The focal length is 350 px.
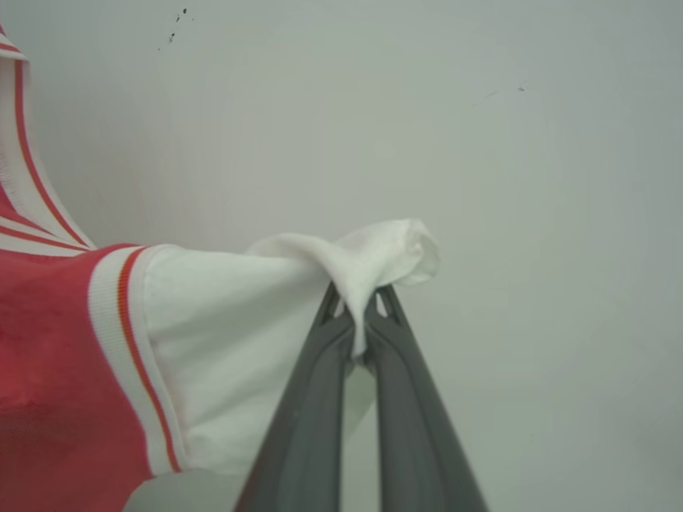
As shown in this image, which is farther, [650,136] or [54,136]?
[54,136]

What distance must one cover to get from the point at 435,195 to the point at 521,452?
31.8cm

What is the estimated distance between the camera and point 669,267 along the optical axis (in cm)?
31.9

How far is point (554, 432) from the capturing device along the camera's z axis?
0.381m

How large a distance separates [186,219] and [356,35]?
0.836ft

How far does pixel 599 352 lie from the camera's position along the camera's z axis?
355 mm

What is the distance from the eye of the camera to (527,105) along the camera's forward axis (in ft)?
1.044

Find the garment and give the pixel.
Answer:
(8,341)

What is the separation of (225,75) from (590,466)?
1.946 ft

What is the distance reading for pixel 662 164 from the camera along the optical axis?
300 millimetres

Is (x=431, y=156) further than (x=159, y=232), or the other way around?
(x=159, y=232)

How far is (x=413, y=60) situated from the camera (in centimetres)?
32.8

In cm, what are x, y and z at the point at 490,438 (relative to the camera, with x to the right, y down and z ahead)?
(17.3, 21.2, 39.2)

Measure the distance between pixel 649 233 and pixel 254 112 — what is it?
0.406 meters

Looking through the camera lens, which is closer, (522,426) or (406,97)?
(406,97)

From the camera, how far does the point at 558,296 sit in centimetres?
34.9

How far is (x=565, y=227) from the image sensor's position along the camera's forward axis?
33.3 centimetres

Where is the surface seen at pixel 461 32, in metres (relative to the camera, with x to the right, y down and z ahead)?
(0.113, -0.211, 0.315)
